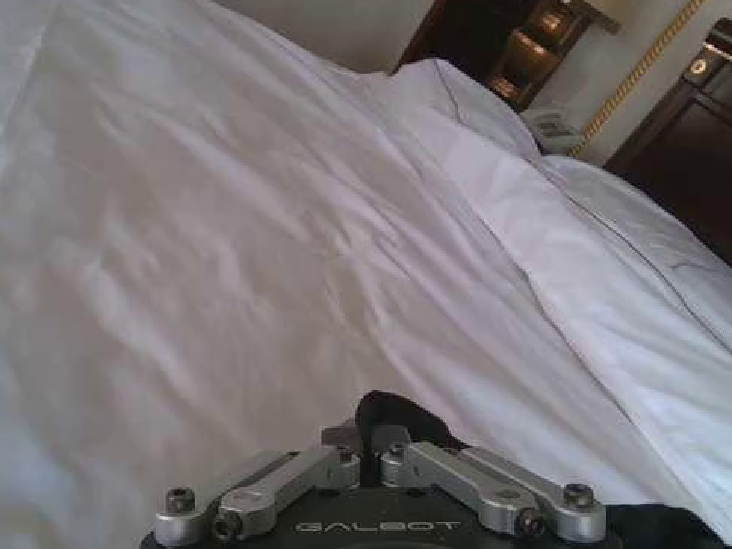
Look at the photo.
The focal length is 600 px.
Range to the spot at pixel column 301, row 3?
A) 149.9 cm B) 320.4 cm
B

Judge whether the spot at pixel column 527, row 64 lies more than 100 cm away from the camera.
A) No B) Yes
B

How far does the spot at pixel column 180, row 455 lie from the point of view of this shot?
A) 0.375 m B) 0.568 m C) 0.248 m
A

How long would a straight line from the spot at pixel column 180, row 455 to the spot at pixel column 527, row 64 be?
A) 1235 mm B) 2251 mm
B

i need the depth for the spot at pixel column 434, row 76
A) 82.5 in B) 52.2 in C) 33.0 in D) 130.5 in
B

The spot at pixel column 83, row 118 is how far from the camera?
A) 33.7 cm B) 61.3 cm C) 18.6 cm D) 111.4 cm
B

